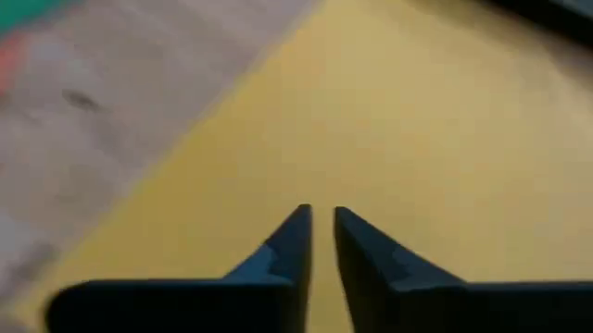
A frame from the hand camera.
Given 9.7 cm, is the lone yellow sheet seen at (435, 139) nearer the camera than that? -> no
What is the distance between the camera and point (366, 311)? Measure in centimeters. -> approximately 7.2 cm
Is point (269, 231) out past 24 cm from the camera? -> no
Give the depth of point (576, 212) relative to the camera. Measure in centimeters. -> approximately 17.2 cm
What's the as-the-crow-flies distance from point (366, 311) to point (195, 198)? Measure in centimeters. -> approximately 12.5 cm
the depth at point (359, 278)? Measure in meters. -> approximately 0.077 m
